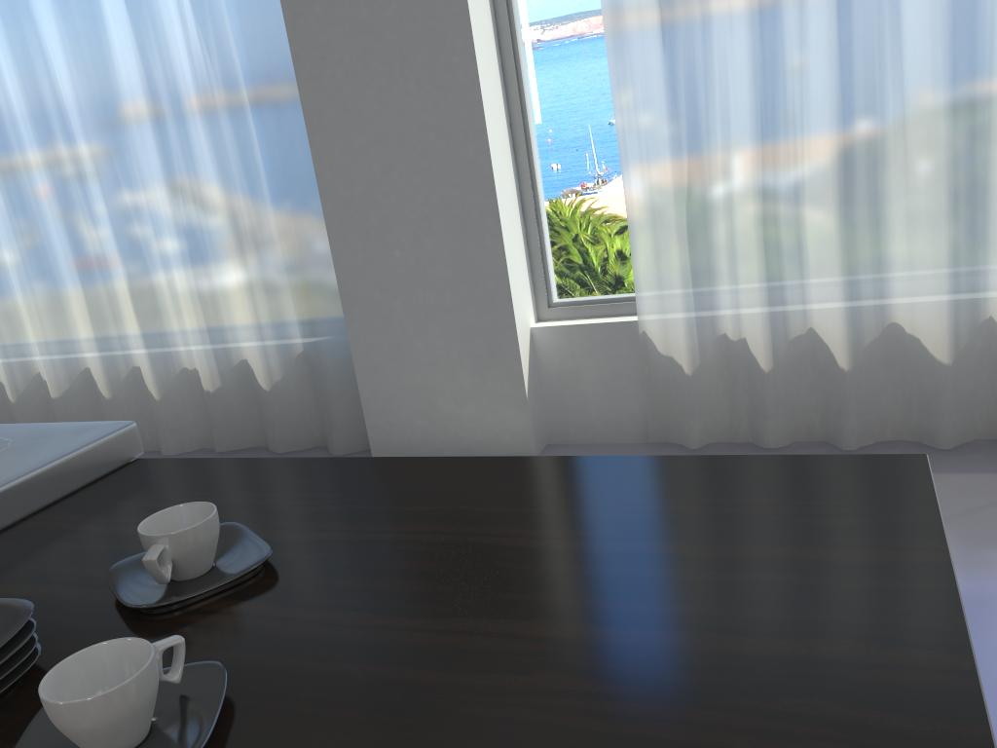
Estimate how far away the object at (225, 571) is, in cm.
89.0
